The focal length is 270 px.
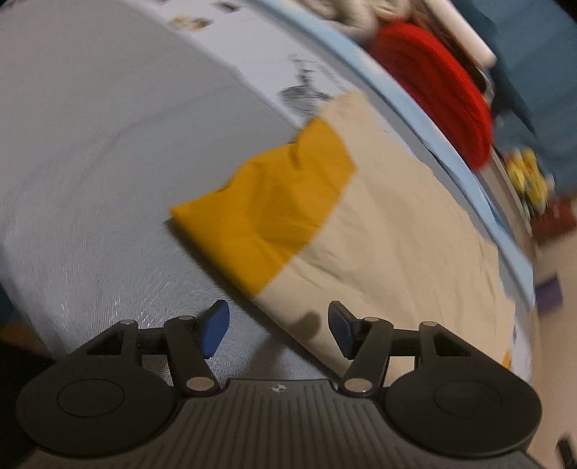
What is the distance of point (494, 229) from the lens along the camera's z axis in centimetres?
79.6

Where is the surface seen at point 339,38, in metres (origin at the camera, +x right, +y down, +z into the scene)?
(0.158, -0.564, 0.587)

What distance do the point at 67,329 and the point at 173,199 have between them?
13.3 cm

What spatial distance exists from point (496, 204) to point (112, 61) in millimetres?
1631

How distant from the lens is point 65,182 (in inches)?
6.26

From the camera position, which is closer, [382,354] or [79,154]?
[382,354]

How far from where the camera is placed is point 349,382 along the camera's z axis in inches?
2.43

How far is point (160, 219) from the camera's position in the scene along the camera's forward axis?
7.71 inches

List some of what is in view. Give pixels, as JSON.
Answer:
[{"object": "garment", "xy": [379, 235]}]

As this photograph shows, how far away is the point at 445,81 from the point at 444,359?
866 mm

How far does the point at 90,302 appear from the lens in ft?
0.478

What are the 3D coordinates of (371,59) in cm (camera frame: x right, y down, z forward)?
(26.3, -53.5, 63.4)

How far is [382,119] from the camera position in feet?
1.768

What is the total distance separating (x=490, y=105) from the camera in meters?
0.723

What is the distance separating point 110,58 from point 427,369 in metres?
0.381

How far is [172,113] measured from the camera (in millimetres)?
238

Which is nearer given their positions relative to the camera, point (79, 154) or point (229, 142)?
point (79, 154)

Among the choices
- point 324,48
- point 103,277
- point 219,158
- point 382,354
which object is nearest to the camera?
point 382,354
